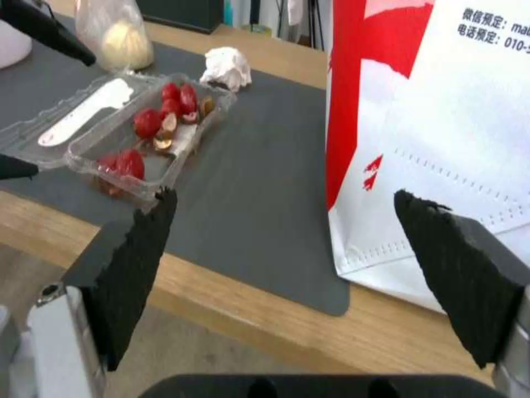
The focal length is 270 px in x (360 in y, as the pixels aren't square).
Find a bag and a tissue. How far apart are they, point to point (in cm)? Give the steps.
Bag: pixel (109, 25), depth ≈ 41.1 cm
Tissue: pixel (227, 64), depth ≈ 42.9 cm
Offset in the image plane ≈ 18.4 cm
Depth offset = 42.9 − 41.1 = 1.8 cm
Distance = √(offset in the image plane² + depth offset²) = √(18.4² + 1.8²) = 18.5 cm
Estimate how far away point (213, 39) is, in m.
0.634
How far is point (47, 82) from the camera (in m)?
0.376
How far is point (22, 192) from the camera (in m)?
0.245
